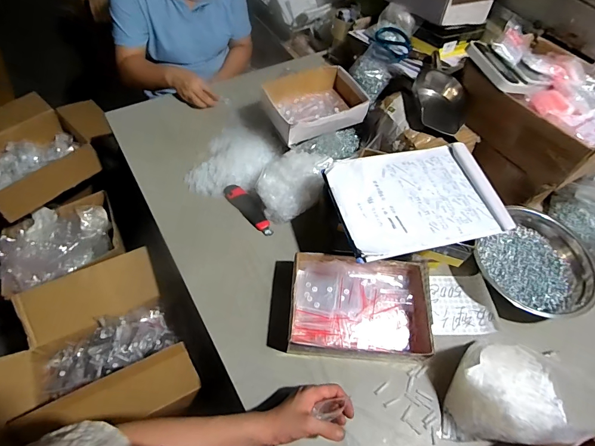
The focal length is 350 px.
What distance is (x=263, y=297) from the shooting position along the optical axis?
2.258 ft

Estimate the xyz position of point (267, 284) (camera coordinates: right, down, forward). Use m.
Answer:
(-0.062, 0.126, 0.704)

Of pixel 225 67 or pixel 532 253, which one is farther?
pixel 225 67

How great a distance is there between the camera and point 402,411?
593 mm

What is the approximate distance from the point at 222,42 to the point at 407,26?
2.021 ft

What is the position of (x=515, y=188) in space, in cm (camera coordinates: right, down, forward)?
(50.2, -7.9, 79.4)

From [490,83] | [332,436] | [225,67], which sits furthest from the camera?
[225,67]

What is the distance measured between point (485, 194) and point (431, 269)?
0.20 meters

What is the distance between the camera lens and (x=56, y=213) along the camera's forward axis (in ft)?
3.38

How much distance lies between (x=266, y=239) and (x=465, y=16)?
745 millimetres

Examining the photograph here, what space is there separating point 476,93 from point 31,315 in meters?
1.09

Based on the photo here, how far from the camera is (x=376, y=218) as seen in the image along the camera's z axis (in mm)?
620

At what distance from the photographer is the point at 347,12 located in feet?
3.55

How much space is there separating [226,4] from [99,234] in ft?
2.70

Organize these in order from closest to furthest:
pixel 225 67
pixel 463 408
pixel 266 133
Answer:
pixel 463 408
pixel 266 133
pixel 225 67

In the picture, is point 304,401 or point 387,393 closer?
point 304,401

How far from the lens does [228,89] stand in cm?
100.7

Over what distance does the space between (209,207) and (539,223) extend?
2.338 ft

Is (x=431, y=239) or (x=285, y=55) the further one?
(x=285, y=55)

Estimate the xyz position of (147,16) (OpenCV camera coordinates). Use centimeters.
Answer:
(-43.8, -60.2, 100.9)

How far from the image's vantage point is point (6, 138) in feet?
3.69

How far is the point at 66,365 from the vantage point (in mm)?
759

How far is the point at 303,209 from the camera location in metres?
0.78
